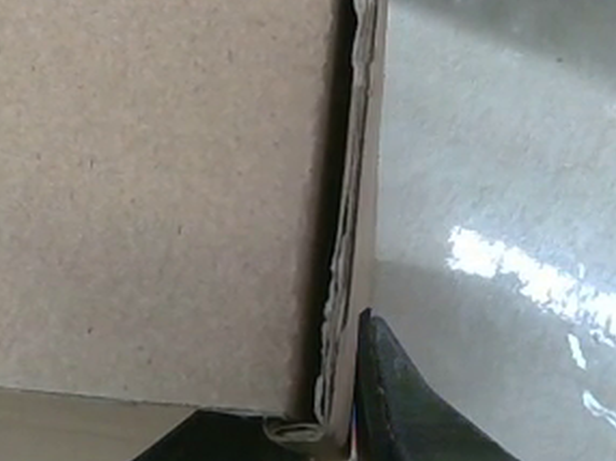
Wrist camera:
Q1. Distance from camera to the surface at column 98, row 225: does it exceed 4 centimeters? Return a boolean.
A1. true

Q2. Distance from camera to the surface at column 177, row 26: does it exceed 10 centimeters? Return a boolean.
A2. false

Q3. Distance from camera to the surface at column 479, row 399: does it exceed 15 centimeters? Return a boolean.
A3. true

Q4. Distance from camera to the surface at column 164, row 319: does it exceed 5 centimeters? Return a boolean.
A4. true

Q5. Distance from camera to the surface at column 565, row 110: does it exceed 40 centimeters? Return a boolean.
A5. false

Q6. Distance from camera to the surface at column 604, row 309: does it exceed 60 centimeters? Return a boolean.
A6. false

